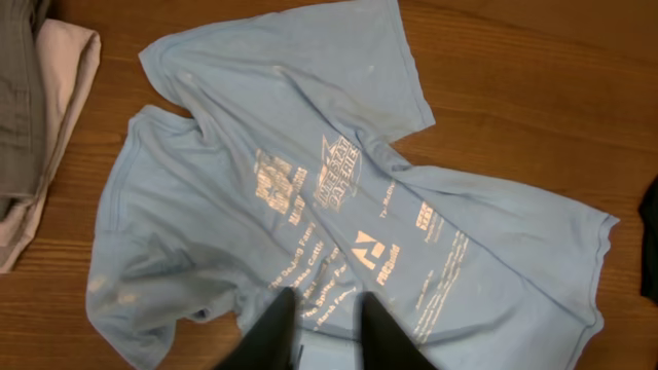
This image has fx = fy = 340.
(1) does the gripper need to shift right to line up with the light blue t-shirt at <265, 198>
Solution: No
(2) How far are the pincers' tips from the pale cloth at <67, 42>?
Solution: 40.5 centimetres
(3) Going 50 centimetres along the direction the fingers point: short of the light blue t-shirt at <265, 198> still?
Solution: No
